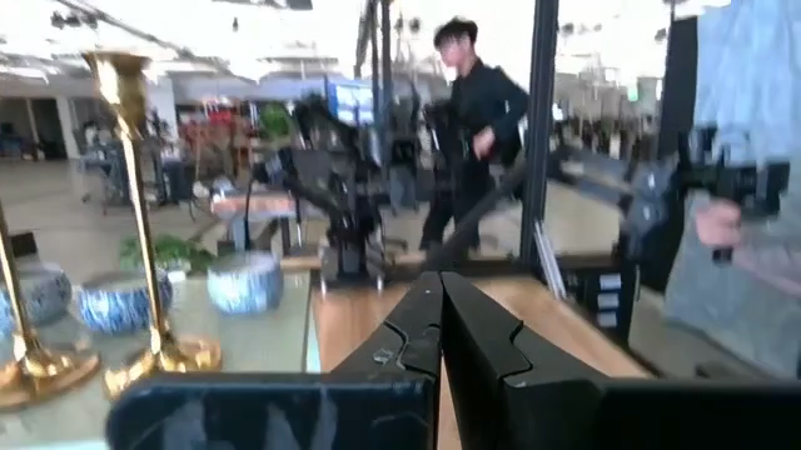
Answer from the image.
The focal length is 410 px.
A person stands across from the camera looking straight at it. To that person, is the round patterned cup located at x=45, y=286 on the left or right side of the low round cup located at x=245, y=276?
right
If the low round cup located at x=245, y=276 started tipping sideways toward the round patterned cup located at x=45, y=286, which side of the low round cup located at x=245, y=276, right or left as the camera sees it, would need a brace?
left
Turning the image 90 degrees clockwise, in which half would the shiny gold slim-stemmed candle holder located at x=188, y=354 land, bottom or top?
top
